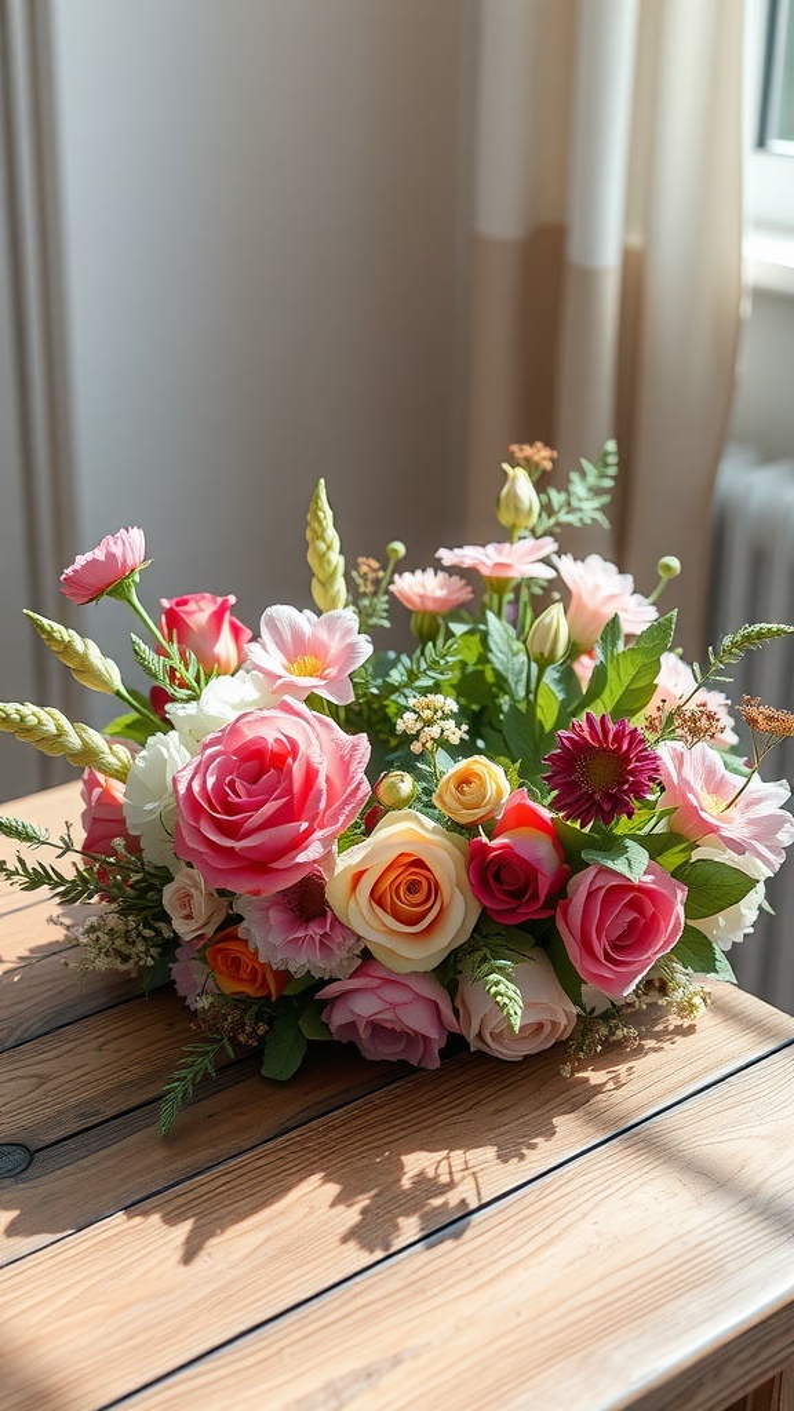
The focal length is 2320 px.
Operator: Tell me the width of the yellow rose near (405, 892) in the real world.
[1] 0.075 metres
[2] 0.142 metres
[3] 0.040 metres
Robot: 1
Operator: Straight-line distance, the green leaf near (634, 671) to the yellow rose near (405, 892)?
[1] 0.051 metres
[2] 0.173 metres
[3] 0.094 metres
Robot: 2
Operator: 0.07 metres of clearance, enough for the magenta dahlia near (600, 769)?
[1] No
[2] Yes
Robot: 2
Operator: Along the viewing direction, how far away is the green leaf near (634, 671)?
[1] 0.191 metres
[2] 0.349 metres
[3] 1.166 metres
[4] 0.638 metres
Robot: 3
